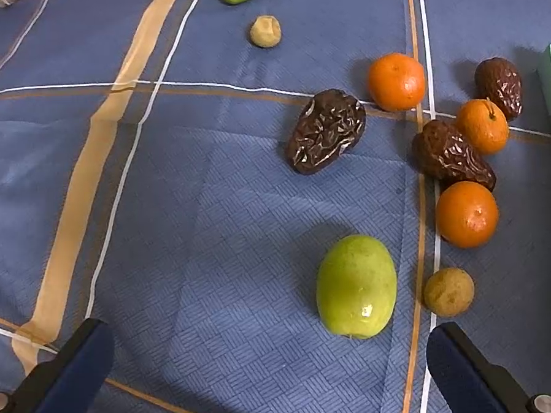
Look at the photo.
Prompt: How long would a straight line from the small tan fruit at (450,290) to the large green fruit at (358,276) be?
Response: Just about 50mm.

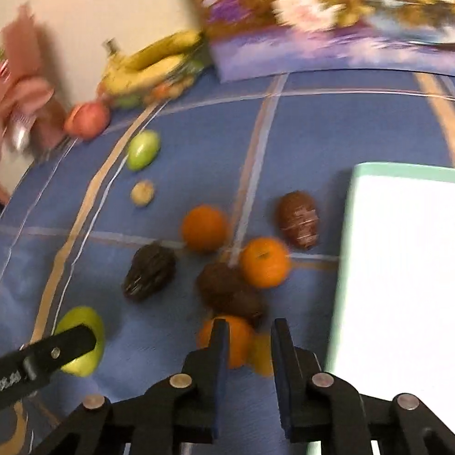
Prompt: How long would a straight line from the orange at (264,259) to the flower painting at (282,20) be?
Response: Just about 331mm.

